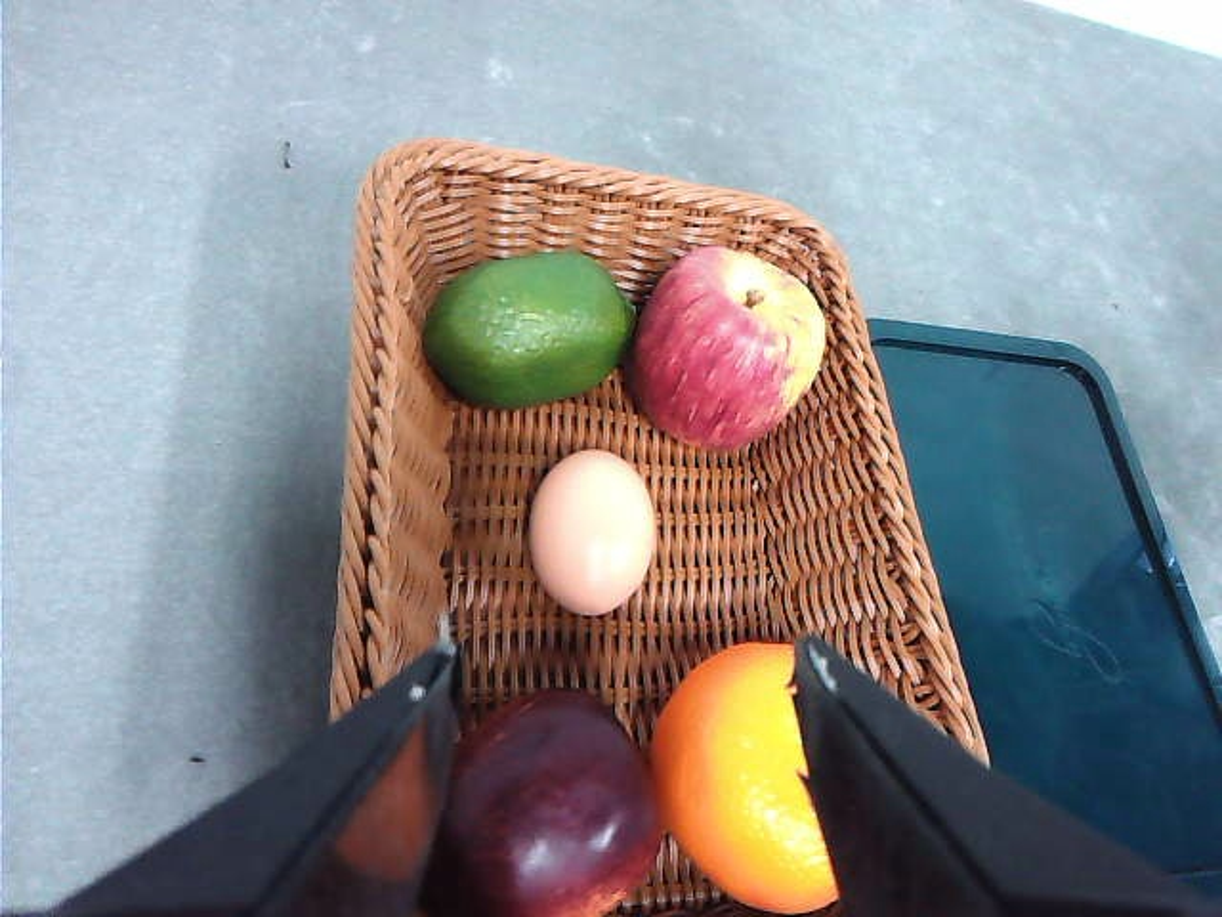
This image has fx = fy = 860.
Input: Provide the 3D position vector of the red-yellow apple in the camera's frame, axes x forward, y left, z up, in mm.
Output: (307, -33, 37)
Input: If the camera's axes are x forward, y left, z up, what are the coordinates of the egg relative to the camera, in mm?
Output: (293, 15, -18)
